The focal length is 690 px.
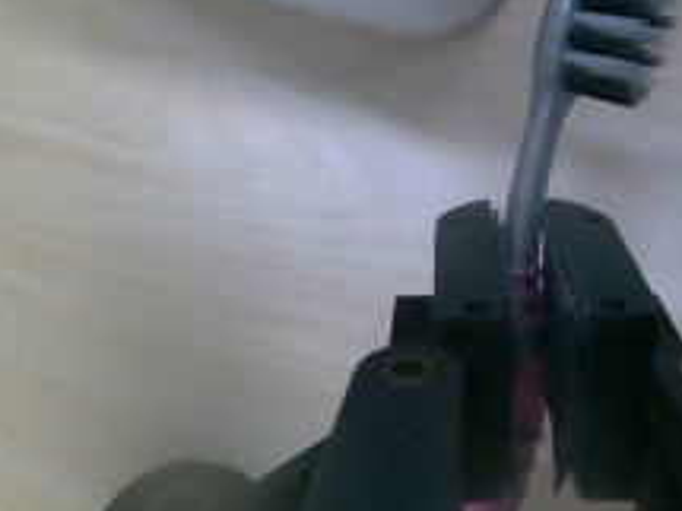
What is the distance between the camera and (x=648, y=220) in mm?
149

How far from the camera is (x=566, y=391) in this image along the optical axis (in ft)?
0.268

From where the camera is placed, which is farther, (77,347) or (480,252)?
(77,347)

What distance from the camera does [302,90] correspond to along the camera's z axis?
7.39 inches

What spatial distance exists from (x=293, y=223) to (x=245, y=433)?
0.053 metres

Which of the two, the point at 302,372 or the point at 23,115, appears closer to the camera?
the point at 302,372

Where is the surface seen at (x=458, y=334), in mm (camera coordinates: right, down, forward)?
(14, 9, 79)

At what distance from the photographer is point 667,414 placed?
0.210 ft

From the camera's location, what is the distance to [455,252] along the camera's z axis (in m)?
0.094

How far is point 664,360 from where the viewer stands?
68 mm

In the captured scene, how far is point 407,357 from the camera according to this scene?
73 mm

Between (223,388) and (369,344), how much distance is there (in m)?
0.039

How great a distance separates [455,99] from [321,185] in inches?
1.60

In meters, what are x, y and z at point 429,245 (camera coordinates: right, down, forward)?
(0.022, -0.002, 0.167)

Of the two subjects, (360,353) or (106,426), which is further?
(106,426)

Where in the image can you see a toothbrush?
(547, 150)

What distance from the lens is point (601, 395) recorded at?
7.6cm

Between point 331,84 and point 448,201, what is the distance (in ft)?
0.154
